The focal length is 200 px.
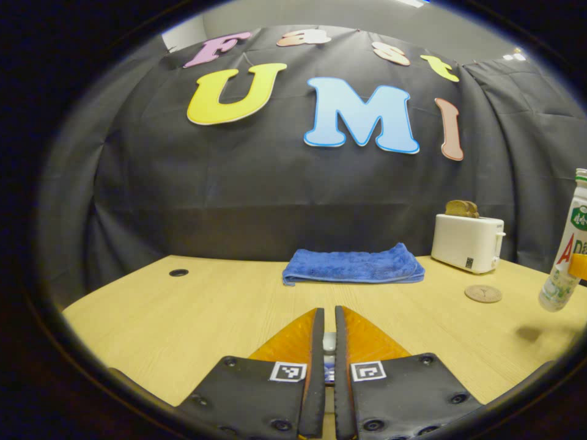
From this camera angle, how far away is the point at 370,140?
0.523m

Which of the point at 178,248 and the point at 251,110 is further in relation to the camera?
the point at 178,248

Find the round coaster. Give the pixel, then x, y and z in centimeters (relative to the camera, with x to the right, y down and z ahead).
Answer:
(483,294), at (39.2, 18.0, 23.1)

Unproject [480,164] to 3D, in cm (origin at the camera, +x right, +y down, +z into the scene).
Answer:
(74.6, -27.6, 49.0)

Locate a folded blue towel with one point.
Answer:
[354,267]

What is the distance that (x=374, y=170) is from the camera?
53.3cm

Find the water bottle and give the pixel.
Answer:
[571,244]

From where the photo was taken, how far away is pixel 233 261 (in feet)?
1.969

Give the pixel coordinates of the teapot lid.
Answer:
[329, 344]

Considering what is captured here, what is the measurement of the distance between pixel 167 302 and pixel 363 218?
0.574 metres

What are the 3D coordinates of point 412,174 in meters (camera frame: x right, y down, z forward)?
(0.374, -0.172, 0.525)

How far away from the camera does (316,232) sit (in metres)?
0.572

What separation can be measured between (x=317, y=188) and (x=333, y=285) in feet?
1.009

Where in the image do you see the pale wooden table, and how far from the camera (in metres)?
(189, 317), 0.276 metres

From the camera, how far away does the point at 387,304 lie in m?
0.302

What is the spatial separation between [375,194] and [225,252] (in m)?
0.514

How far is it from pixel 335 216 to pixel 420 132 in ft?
1.516

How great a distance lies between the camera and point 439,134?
50.1 cm

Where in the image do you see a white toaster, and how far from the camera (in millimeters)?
[466,243], 374 millimeters

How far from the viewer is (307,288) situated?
0.410 meters

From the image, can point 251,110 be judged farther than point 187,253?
No

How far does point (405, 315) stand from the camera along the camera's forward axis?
0.834 ft
